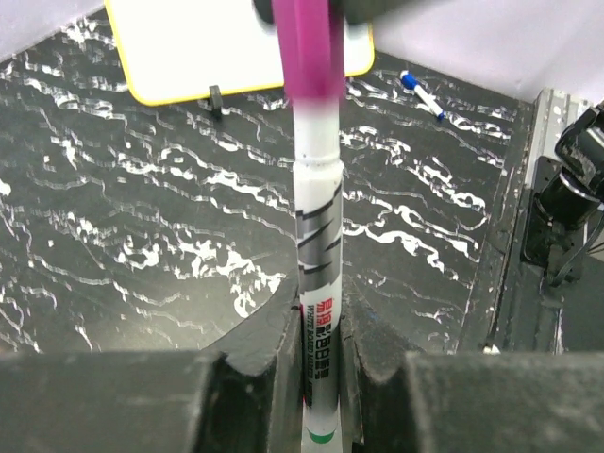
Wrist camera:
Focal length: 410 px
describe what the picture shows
Black gripper fingers hold a white marker with a purple top above a dark, white-veined table, with a yellow-edged white board and another marker behind it.
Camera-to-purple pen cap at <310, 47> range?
About 65mm.
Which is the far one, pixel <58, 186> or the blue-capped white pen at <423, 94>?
The blue-capped white pen at <423, 94>.
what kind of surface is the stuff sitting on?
black marble-look tabletop with white veins
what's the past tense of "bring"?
brought
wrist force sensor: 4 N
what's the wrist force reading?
The wrist force sensor reads 4 N.
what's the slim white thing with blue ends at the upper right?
a pen or marker
